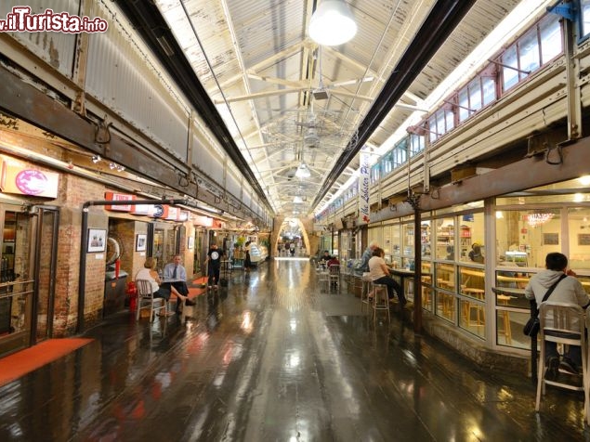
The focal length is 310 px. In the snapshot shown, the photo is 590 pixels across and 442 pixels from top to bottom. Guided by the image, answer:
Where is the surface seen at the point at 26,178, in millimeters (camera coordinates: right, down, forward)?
(-3517, -555, 4216)

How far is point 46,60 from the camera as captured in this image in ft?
7.70

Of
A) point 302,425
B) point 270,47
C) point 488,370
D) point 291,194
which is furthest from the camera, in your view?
point 291,194

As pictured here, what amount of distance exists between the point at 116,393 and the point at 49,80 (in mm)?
2928

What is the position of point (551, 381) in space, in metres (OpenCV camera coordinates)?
(2.72, 1.70, 3.27)

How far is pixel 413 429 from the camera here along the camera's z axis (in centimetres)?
263

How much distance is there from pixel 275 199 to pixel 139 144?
2063cm

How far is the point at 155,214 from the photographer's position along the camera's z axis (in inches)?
305

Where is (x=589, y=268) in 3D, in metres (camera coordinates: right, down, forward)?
(3.68, 0.60, 3.84)

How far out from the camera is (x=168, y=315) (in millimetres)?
6281

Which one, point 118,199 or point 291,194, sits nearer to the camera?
point 118,199

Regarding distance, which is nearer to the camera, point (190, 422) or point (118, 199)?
point (190, 422)

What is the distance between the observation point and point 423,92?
6879 mm

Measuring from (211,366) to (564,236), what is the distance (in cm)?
471

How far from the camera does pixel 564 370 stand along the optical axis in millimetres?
3251

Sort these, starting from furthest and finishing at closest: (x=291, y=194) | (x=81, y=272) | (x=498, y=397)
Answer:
(x=291, y=194) → (x=81, y=272) → (x=498, y=397)

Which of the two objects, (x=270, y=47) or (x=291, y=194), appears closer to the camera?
(x=270, y=47)

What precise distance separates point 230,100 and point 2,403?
215 inches

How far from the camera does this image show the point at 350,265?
11086 mm

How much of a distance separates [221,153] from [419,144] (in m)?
4.90

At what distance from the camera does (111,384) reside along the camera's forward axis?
3.43 m

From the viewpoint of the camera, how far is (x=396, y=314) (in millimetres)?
6972

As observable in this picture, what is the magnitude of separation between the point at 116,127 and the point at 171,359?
9.61 ft
